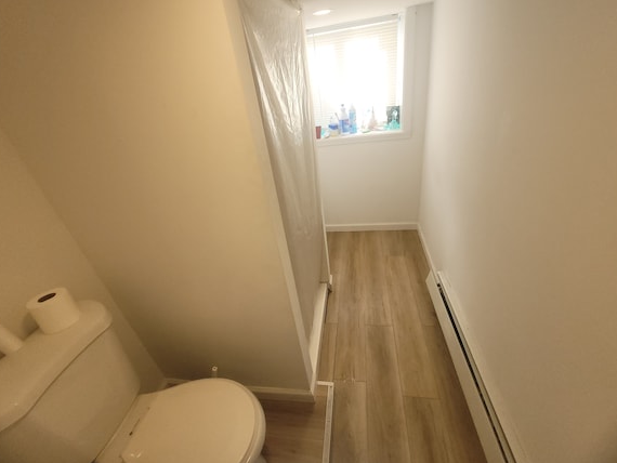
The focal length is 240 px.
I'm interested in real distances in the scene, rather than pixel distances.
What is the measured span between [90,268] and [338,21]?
2.13 metres

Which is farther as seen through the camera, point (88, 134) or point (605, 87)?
point (88, 134)

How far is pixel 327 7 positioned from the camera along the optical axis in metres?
1.31

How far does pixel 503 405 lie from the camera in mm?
884

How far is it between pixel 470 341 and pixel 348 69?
2.15 meters

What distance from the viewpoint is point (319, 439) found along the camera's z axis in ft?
3.71

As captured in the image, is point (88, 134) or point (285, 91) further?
point (285, 91)

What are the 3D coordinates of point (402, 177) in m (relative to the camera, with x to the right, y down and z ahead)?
(0.88, -0.51, 2.23)

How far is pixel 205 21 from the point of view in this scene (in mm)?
560

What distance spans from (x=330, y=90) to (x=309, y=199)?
1.38 metres

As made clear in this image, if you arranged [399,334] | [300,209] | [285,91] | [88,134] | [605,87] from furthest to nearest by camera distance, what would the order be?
[399,334]
[300,209]
[285,91]
[88,134]
[605,87]

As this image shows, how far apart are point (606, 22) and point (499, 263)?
2.32 feet

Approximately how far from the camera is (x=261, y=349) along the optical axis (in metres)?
1.13

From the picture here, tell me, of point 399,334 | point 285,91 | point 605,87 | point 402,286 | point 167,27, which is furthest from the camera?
point 402,286

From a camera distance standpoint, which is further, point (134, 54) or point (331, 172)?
point (331, 172)

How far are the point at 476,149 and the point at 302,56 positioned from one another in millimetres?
989

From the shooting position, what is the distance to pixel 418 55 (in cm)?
175

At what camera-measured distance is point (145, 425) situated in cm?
90

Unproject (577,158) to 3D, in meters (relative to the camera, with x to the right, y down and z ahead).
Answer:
(0.61, -0.17, 0.53)

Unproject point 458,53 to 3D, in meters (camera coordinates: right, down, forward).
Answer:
(0.77, -0.92, 1.19)

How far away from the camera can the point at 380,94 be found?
6.86ft

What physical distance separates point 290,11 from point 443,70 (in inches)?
39.2

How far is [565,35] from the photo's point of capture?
1.72 ft
